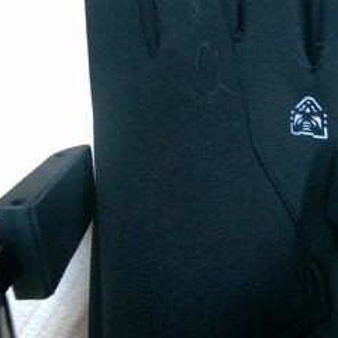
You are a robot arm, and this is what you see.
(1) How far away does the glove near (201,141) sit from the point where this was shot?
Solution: Approx. 9.4 cm.
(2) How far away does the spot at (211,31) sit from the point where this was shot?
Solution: Approx. 10.0 cm.
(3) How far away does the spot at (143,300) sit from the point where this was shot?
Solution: Approx. 8.5 cm.
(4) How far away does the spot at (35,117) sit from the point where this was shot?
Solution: Approx. 11.4 cm.
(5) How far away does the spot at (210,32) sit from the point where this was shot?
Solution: Approx. 10.0 cm.
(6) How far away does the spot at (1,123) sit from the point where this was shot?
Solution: Approx. 11.3 cm.
